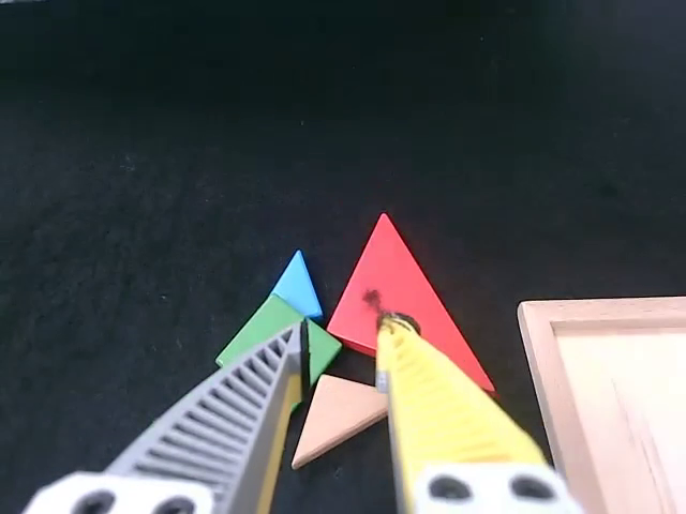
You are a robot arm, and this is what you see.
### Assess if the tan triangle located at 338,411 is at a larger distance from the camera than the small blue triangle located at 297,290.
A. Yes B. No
B. No

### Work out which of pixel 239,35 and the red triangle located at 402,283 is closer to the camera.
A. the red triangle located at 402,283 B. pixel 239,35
A. the red triangle located at 402,283

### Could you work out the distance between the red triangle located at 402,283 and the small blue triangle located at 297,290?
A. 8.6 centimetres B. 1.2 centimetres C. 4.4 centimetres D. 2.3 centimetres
C. 4.4 centimetres

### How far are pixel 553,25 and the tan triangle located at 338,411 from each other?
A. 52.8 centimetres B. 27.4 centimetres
B. 27.4 centimetres

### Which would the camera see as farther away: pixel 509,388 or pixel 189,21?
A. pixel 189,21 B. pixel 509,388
A. pixel 189,21

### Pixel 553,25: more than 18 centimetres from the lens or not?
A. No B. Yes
B. Yes

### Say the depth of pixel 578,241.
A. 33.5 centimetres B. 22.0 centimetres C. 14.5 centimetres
B. 22.0 centimetres

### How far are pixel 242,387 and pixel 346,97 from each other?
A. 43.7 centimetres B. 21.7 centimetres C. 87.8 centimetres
B. 21.7 centimetres

